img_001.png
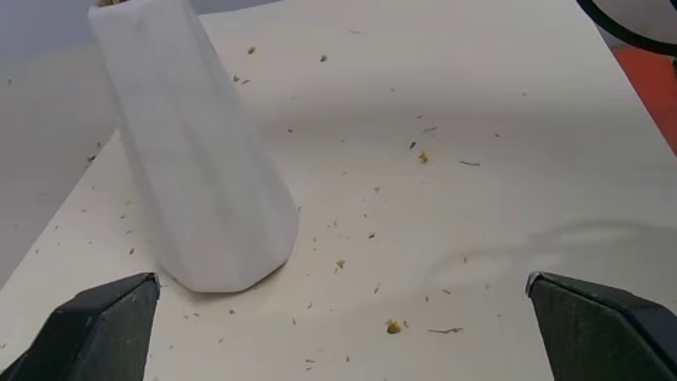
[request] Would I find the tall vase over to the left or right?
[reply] left
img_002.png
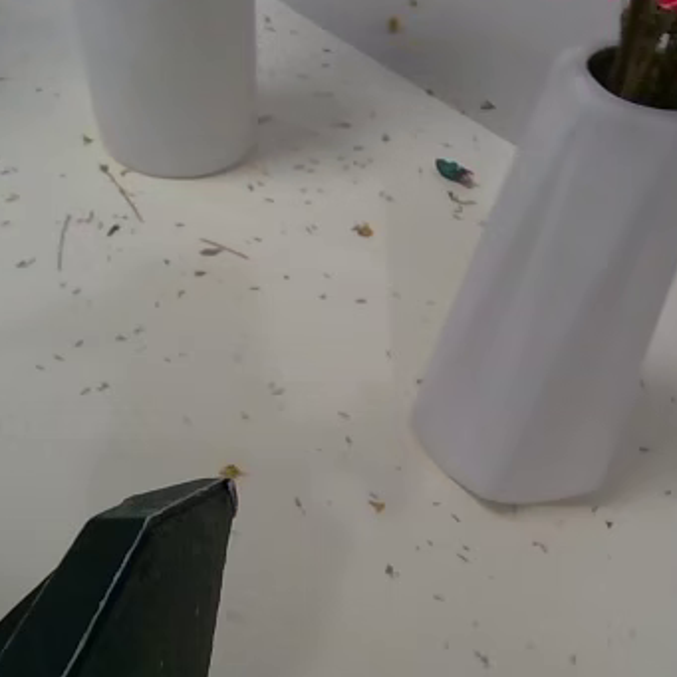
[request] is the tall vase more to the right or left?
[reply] right
